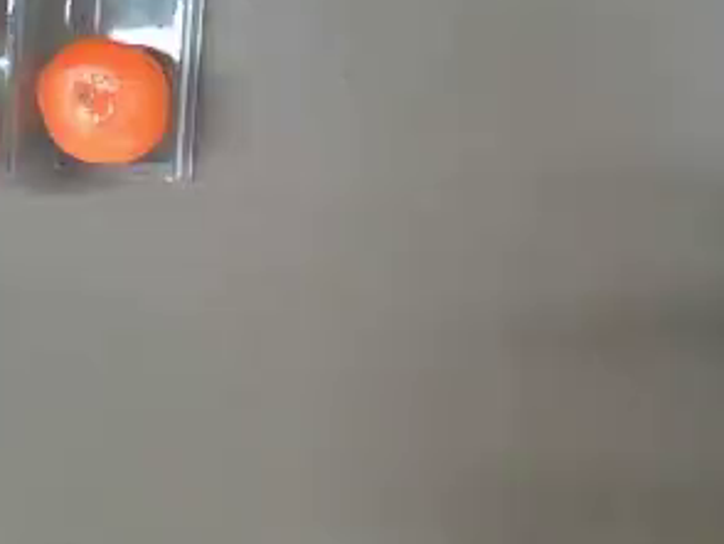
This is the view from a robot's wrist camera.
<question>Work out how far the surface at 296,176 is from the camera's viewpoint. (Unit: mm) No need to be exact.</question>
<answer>639</answer>
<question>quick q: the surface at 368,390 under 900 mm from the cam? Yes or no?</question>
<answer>Yes</answer>
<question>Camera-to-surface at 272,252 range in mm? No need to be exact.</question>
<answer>650</answer>
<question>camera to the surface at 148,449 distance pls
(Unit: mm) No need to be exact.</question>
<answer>679</answer>
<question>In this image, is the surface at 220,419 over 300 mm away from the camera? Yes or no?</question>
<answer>Yes</answer>
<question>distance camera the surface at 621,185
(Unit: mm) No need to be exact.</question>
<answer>629</answer>
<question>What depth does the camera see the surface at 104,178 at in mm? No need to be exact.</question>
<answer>647</answer>
